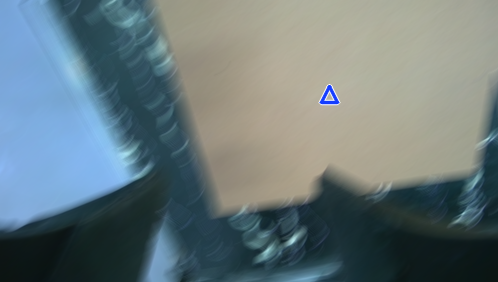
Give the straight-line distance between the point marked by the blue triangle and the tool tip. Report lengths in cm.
~15.2cm

